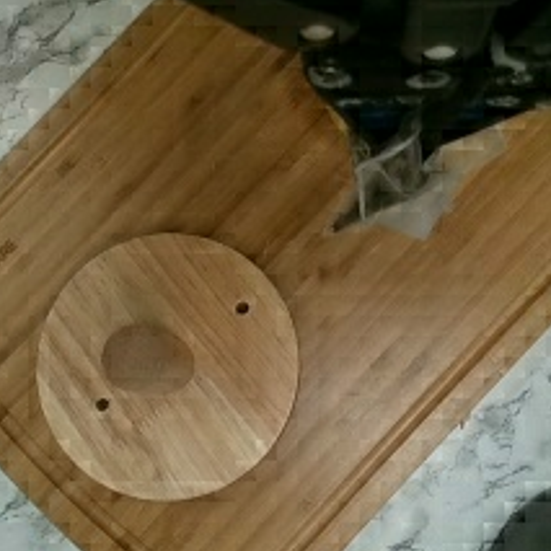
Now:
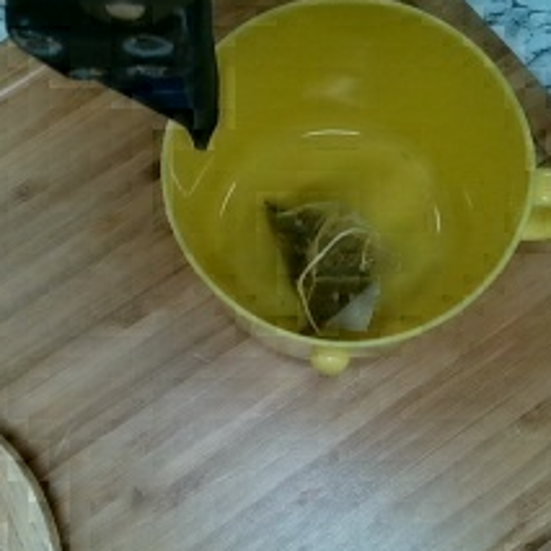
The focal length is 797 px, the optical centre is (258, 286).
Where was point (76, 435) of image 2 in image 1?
[273, 244]
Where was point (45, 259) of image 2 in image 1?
[222, 139]
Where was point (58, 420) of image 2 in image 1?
[259, 238]
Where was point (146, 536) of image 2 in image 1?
[334, 295]
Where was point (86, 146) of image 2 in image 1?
[229, 58]
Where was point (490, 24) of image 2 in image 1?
out of view
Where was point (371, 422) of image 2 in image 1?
[462, 193]
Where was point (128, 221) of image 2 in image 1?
[270, 101]
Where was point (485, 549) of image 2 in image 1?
out of view
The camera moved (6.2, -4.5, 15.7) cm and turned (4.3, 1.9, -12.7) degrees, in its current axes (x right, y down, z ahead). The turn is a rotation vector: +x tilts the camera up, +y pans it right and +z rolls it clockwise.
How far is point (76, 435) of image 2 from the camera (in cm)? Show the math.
In image 1: (273, 244)
Lens distortion: small
With the camera's turn undone = (273, 244) rotated by (-4.3, -1.9, 12.7) degrees = (249, 305)
Disparity in x = 249 - 76 = 173 px
Pixels from centre = 249 - 258 = -9 px
Depth = (focal length * move right - pixels from centre * move ahead) / disparity = (797 * 6.2 - (-9) * 15.7) / 173 = (4941.4 - (-141.3)) / 173 = 5082.7 / 173 = 29.4 cm
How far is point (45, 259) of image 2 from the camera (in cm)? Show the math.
In image 1: (222, 139)
Lens distortion: small
With the camera's turn undone = (222, 139) rotated by (-4.3, -1.9, 12.7) degrees = (223, 192)
Disparity in x = 223 - 45 = 178 px
Pixels from centre = 223 - 258 = -35 px
Depth = (focal length * move right - pixels from centre * move ahead) / disparity = (797 * 6.2 - (-35) * 15.7) / 178 = (4941.4 - (-549.5)) / 178 = 5490.9 / 178 = 30.8 cm
